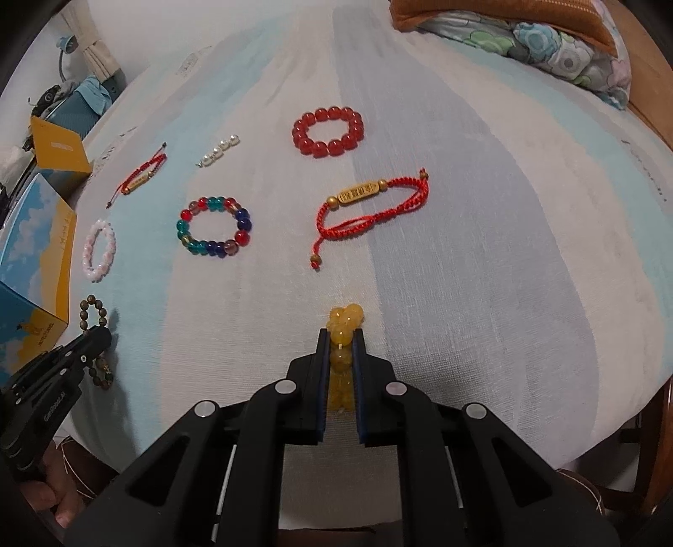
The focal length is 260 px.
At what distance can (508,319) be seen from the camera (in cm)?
12.7

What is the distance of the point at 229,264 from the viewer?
0.163 meters

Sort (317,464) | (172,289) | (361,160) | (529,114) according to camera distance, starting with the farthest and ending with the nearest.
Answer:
(529,114) → (361,160) → (172,289) → (317,464)

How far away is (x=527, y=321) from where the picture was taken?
0.125 meters

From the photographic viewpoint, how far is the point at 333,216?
167 millimetres

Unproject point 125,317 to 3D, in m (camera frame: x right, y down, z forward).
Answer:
(-0.179, 0.035, 0.154)

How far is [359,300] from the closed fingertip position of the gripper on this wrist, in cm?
2.7

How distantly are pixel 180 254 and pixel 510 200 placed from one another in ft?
0.844

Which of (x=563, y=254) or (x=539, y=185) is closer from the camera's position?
(x=563, y=254)

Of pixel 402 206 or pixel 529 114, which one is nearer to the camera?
pixel 402 206

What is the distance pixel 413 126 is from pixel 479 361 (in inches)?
8.21

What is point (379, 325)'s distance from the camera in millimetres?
135

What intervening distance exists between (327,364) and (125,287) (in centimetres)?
20.0

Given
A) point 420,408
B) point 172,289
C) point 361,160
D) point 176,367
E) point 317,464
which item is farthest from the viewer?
point 361,160

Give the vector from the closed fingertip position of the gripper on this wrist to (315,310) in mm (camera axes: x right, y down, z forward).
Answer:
(-17, -16, 14)

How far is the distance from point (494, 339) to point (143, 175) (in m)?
0.394

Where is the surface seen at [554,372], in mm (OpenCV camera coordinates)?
(126, 58, 108)

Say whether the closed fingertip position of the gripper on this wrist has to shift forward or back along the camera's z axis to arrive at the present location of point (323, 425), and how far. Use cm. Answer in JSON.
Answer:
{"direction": "back", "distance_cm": 6.5}

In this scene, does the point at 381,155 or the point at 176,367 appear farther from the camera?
the point at 381,155

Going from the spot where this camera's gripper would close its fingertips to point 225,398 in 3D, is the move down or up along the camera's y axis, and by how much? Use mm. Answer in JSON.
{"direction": "down", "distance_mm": 34}

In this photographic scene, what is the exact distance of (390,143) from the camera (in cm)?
20.0

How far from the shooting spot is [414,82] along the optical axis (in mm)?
272

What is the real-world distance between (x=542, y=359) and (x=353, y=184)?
17.3cm

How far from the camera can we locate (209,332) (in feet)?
0.470

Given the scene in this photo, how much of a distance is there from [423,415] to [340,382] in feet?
0.184

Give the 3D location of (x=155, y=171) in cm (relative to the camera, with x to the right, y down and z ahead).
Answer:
(-22.7, -12.4, 23.3)

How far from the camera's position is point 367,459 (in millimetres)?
106
